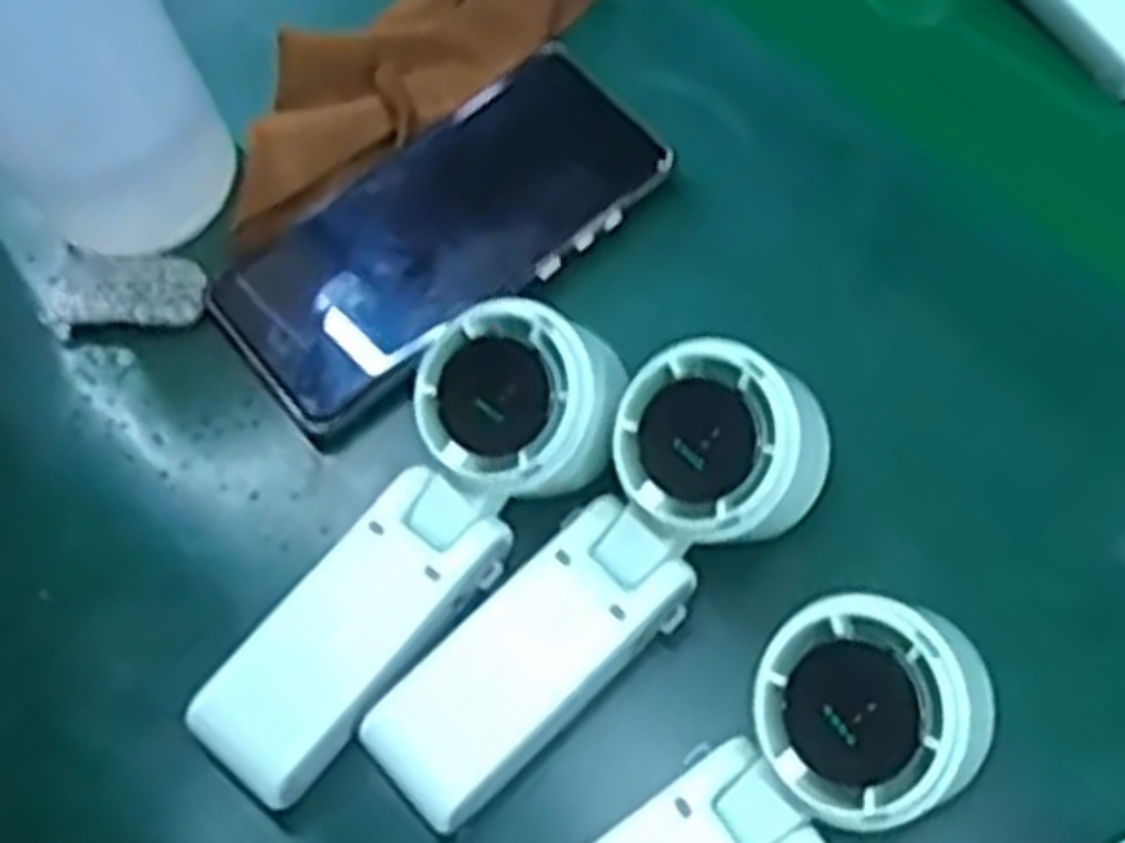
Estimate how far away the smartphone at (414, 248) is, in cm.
48.8
